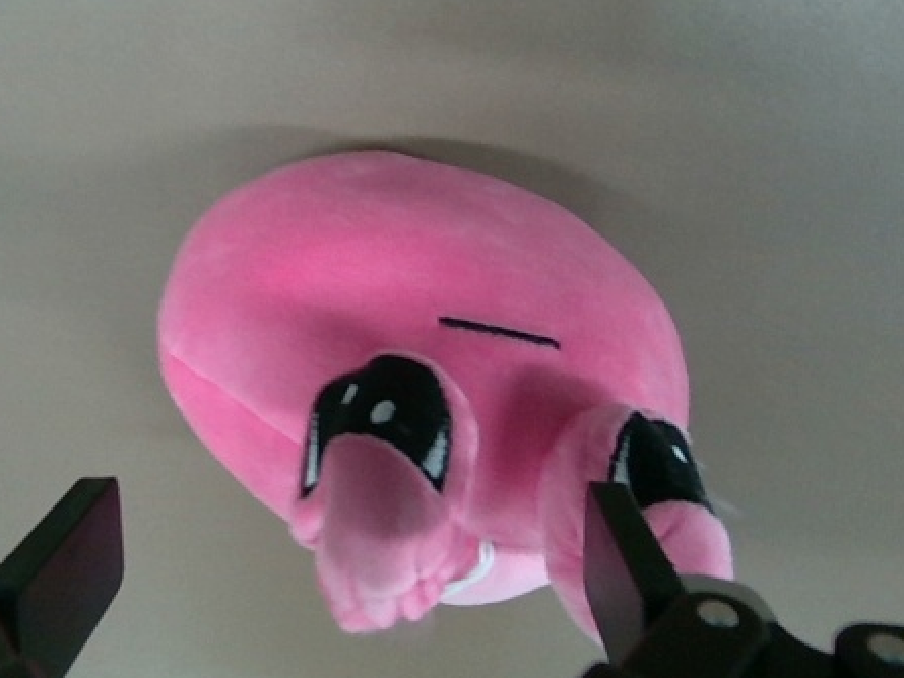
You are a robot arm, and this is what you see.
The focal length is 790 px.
Prompt: What would it take, sideways and vertically, for the arm to point at the pink toy?
(A) right by 0 inches, up by 1 inch
(B) right by 0 inches, down by 1 inch
Response: (A)

Prompt: Project the fingertip-to-pink toy vector onto the approach axis: how long is it?
(A) 2 inches
(B) 5 inches
Response: (A)

